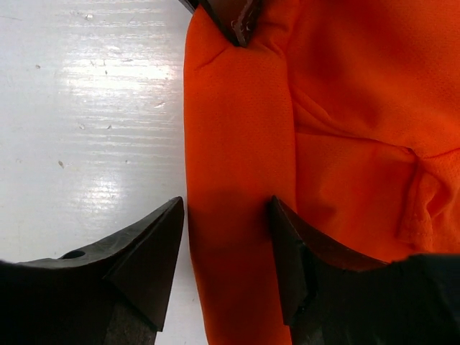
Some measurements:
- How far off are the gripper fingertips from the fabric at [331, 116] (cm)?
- Approximately 7.0 cm.
